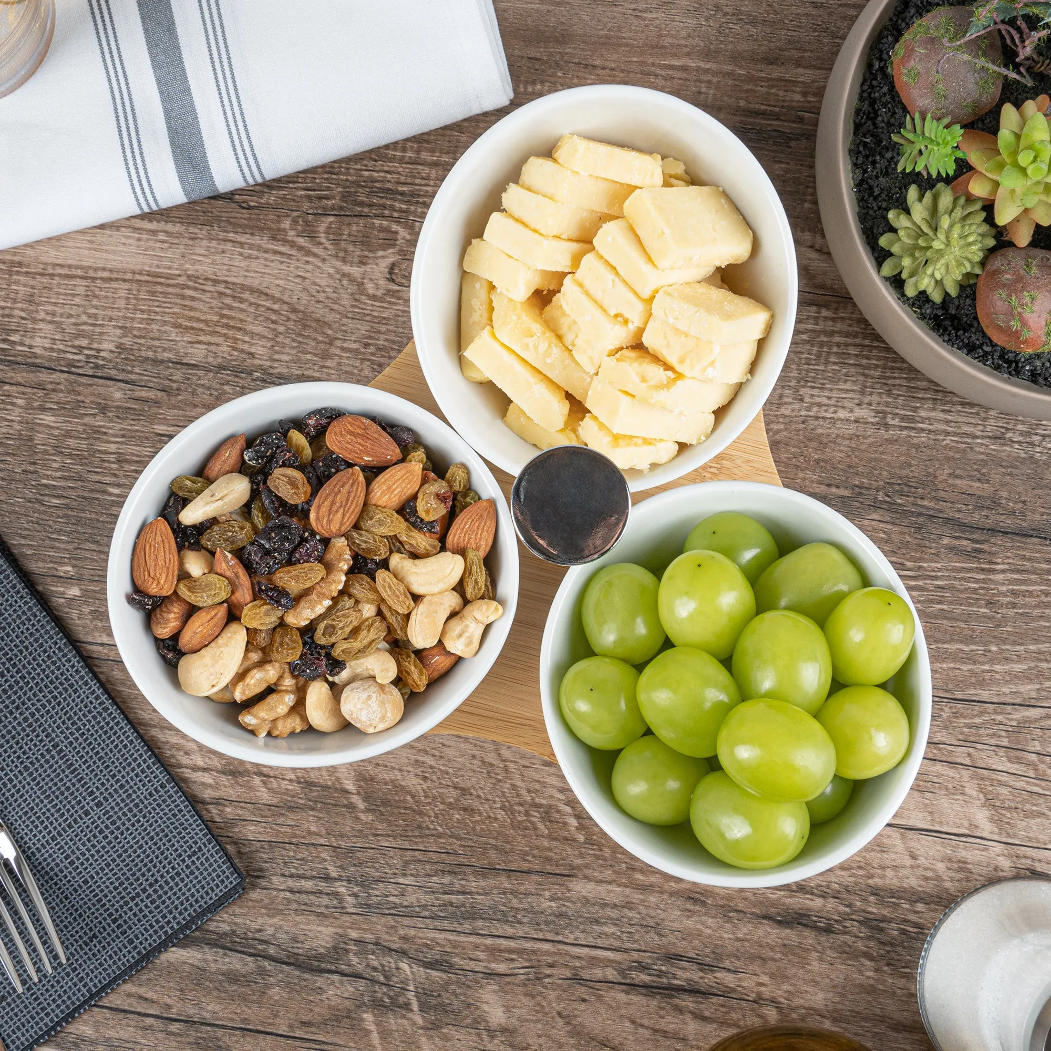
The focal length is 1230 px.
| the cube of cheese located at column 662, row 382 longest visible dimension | 3.8 cm |
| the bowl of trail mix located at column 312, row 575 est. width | 12.2 cm |
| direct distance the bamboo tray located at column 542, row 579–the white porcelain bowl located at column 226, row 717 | 10.7 cm |
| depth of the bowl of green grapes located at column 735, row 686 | 34.5 cm |
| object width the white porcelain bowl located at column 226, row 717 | 12.0 cm |
